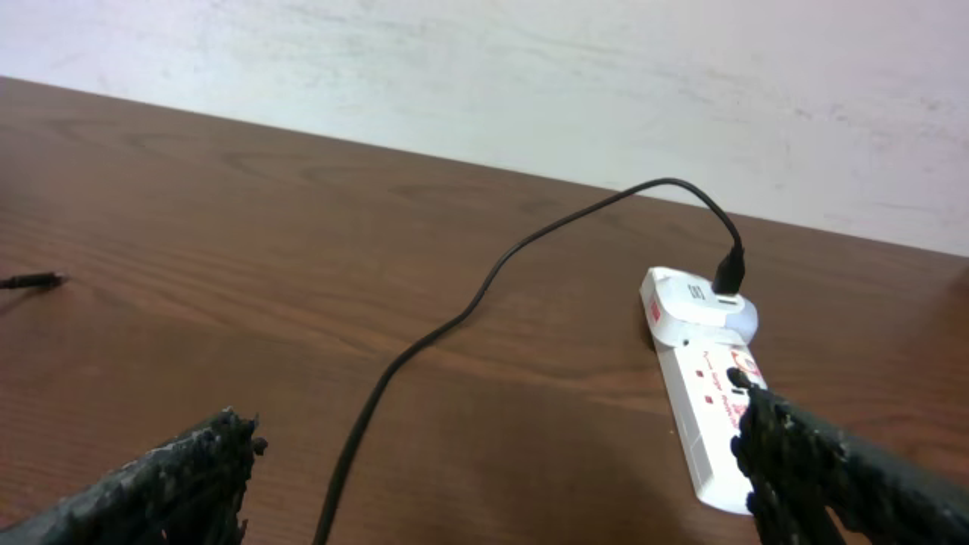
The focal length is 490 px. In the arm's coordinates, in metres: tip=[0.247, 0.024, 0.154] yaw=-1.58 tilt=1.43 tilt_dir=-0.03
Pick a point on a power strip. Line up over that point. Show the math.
Power strip: pixel (704, 409)
Where the gripper would land: below the image
Gap right in the image ≈ 0.156 m
Gap up in the image ≈ 0.146 m
Image right, in the arm's axes = (cos(yaw), sin(yaw)) = (cos(-1.58), sin(-1.58)) = (-0.009, -1.000)
Image up, in the arm's axes = (-sin(yaw), cos(yaw)) = (1.000, -0.009)
Move = gap right × image right + gap up × image up = 0.156 × (-0.009, -1.000) + 0.146 × (1.000, -0.009) = (0.145, -0.157) m
Target = tip + move = (0.247, 0.024) + (0.145, -0.157) = (0.392, -0.133) m
Distance to move = √(0.145² + (-0.157)²) = 0.214 m
Lined up to begin with (within 0.02 m)? 0.214 ≥ 0.02, so no
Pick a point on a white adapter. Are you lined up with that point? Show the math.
White adapter: pixel (700, 303)
Where the gripper would land: below the image
Gap right in the image ≈ 0.162 m
Gap up in the image ≈ 0.207 m
Image right, in the arm's axes = (cos(yaw), sin(yaw)) = (cos(-1.58), sin(-1.58)) = (-0.009, -1.000)
Image up, in the arm's axes = (-sin(yaw), cos(yaw)) = (1.000, -0.009)
Move = gap right × image right + gap up × image up = 0.162 × (-0.009, -1.000) + 0.207 × (1.000, -0.009) = (0.206, -0.164) m
Target = tip + move = (0.247, 0.024) + (0.206, -0.164) = (0.453, -0.140) m
Distance to move = √(0.206² + (-0.164)²) = 0.263 m
Lined up (within 0.02 m)? 0.263 ≥ 0.02, so no
